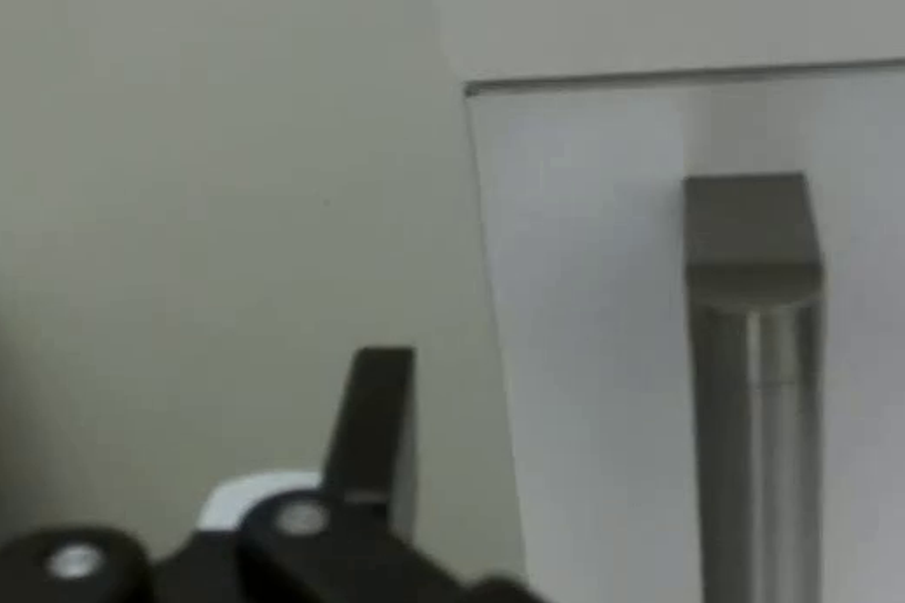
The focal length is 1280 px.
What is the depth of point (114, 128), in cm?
57.3
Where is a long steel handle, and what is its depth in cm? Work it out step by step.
Position in the image: (746, 214)
Opposite edges: (695, 429), (819, 426)
Size in the image = √((819 − 695)² + (429 − 426)²) = 124 px
Actual size ≈ 1.5 cm
Depth = focal length × actual size / size in the image = 1280 × 1.5 / 124 = 15.5 cm
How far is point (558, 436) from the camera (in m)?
0.194
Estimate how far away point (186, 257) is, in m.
0.602
